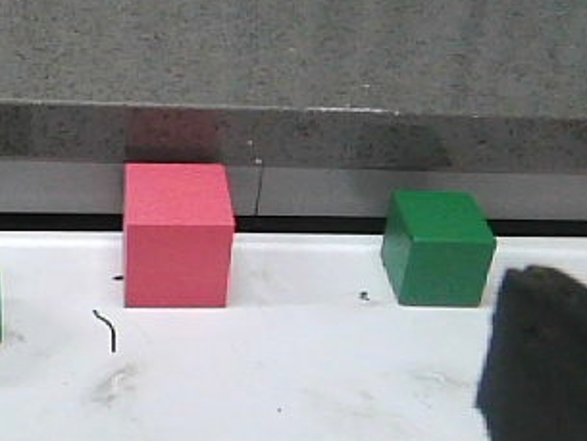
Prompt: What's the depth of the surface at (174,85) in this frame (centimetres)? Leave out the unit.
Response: 56.2

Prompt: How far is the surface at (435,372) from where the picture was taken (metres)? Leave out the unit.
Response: 0.536

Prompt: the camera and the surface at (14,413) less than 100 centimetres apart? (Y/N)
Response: Y

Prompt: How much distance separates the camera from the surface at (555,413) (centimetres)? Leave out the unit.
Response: 9.5

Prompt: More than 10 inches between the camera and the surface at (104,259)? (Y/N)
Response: Y

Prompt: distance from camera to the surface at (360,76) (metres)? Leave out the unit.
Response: 0.604

